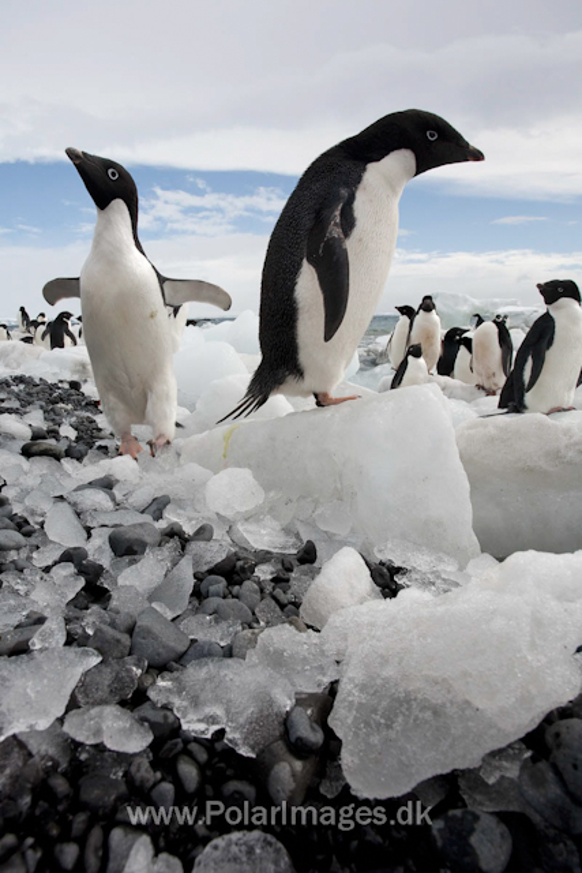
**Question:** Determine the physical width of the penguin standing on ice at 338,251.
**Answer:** Around 0.23 m

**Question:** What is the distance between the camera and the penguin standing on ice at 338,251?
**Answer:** Around 1.20 m

